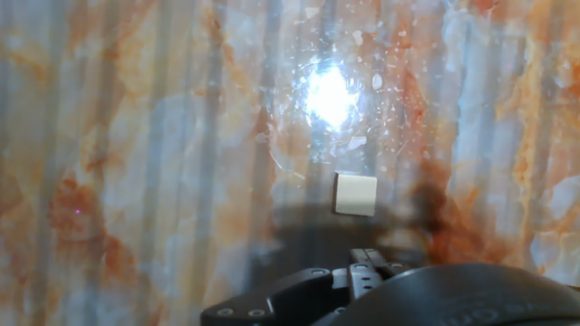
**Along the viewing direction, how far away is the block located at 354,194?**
Approximately 313 mm.

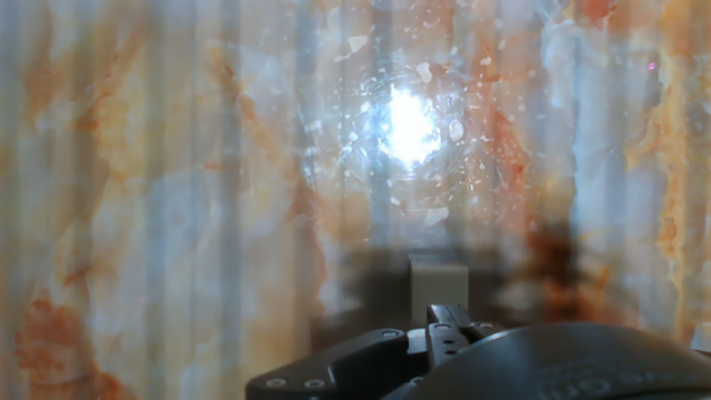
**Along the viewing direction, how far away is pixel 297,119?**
Approximately 301 mm.

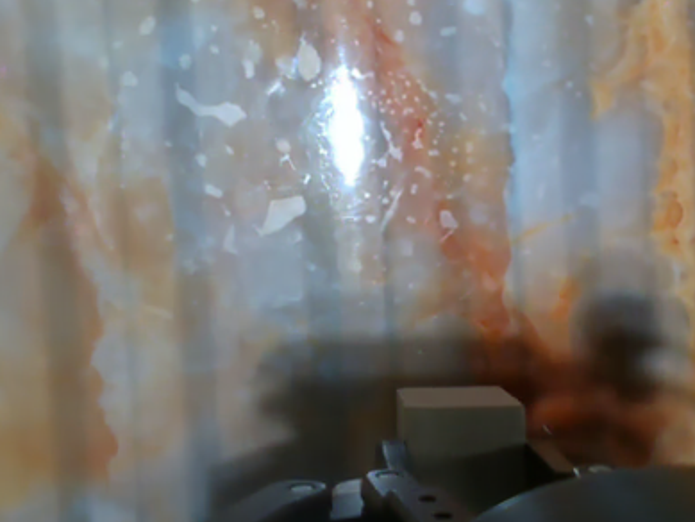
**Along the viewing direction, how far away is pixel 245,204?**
Approximately 279 mm.

